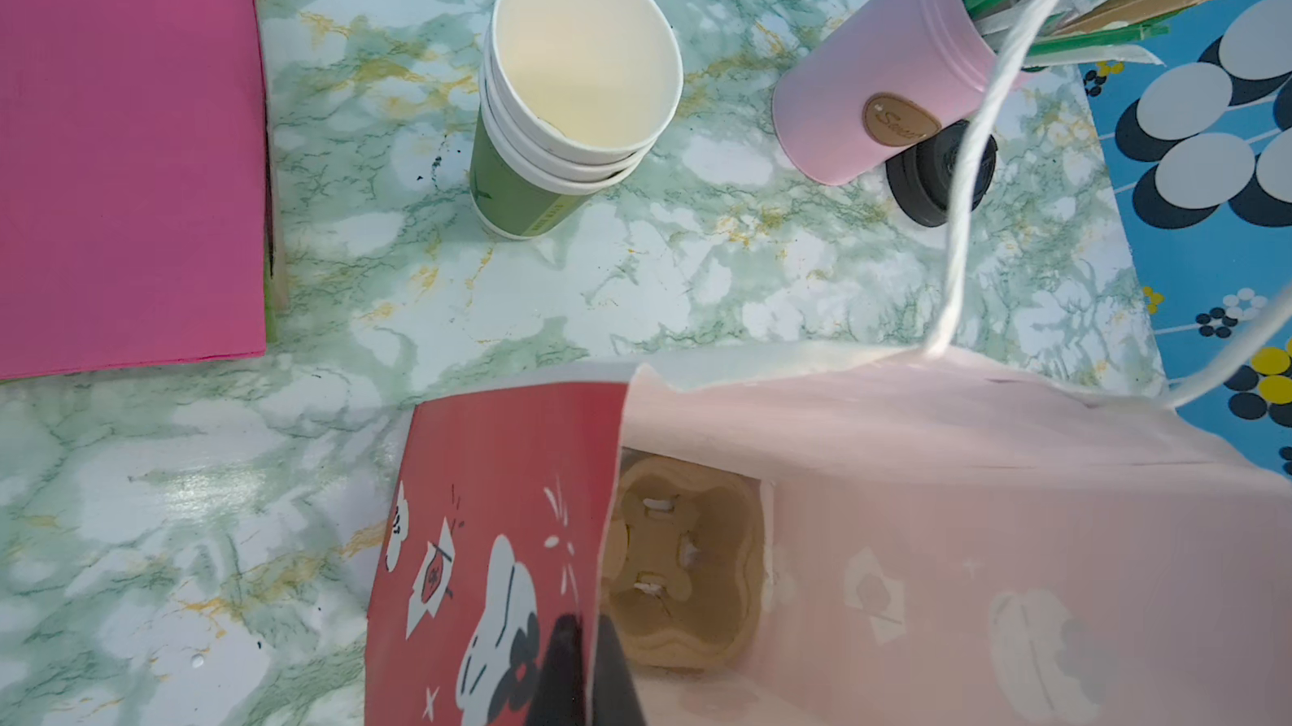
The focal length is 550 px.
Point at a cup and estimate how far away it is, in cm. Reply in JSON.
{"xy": [581, 58], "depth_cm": 26.4}
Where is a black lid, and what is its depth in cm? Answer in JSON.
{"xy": [923, 167], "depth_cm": 48.1}
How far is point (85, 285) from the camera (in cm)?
22.8
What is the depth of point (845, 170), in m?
0.451
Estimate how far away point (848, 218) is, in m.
0.481
